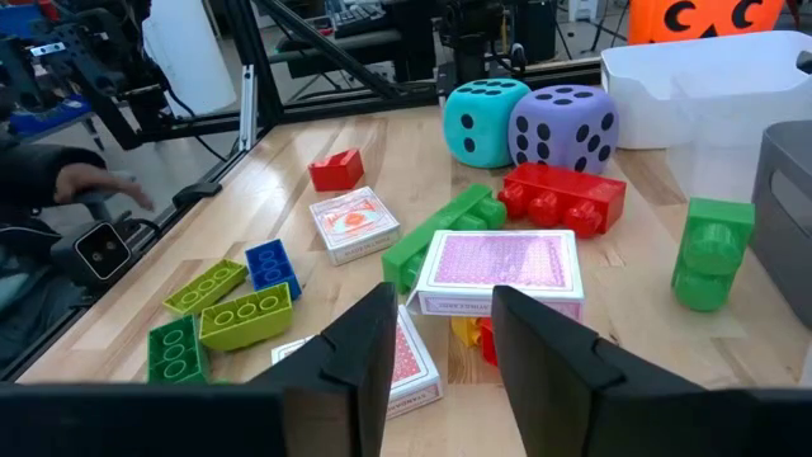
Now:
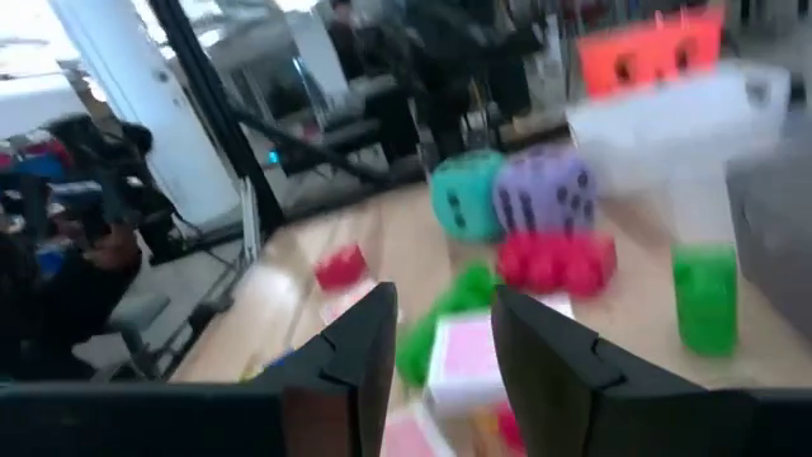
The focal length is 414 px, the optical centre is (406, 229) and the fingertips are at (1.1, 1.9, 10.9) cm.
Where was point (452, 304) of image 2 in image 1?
[448, 223]
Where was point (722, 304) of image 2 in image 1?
[725, 265]
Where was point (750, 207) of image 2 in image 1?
[784, 179]
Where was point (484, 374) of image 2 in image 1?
[474, 286]
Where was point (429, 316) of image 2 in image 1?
[423, 230]
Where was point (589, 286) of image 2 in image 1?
[590, 229]
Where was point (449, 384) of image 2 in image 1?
[437, 292]
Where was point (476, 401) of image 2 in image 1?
[460, 314]
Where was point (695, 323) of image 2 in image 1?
[691, 278]
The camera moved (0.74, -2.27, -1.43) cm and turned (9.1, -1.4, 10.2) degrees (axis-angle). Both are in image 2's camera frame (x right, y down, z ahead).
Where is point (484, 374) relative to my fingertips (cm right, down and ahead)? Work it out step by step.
Same point in image 1: (474, 286)
Lens distortion: small
With the camera's turn undone = (474, 286) rotated by (-9.1, 1.4, -10.2) degrees = (502, 341)
Parallax in y = 341 - 374 = -33 px
Pixels from centre = 341 - 229 = 112 px
Depth = (focal length × move down - pixels from centre × move ahead) / parallax = (414 × (-2.27) - 112 × (-1.43)) / (-33) = (-939.78 - (-160.16)) / (-33) = -779.62 / (-33) = 23.6 cm
Right of the camera = (x - centre x) × depth / focal length = (484 - 406) × 23.6 / 414 = 4.4 cm
Down from the camera = (y - centre y) × depth / focal length = (374 - 229) × 23.6 / 414 = 8.3 cm
From the fingertips = (right, down, depth) - fingertips = (4.4, 8.3, 23.6) - (1.1, 1.9, 10.9) = (3.3, 6.4, 12.7) cm
Between the fingers? no
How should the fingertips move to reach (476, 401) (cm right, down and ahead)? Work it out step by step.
Same point in image 1: (460, 314)
Lens distortion: small, but there's too little parallax to triangulate reliably
Depth by eye ≈ 23.5 cm
Right of the camera = (x - centre x) × depth / focal length = (476 - 406) × 23.5 / 414 = 4.0 cm
Down from the camera = (y - centre y) × depth / focal length = (401 - 229) × 23.5 / 414 = 9.8 cm
From the fingertips = (right, down, depth) - fingertips = (4.0, 9.8, 23.5) - (1.1, 1.9, 10.9) = (2.9, 7.9, 12.6) cm
Between the fingers? no
